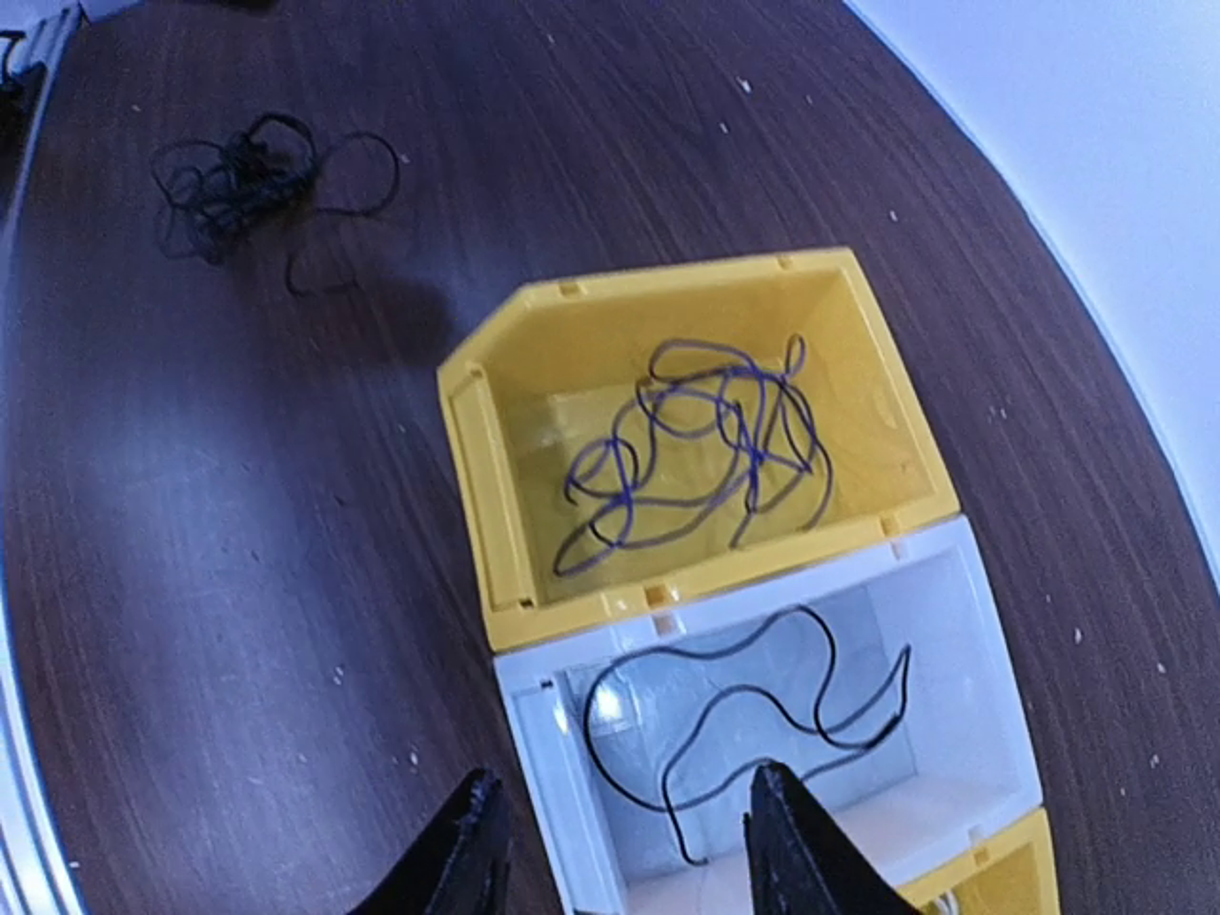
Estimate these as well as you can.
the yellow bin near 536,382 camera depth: 27.8 cm.
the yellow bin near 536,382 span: 18.0 cm.
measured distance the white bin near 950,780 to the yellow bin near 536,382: 24.9 cm.
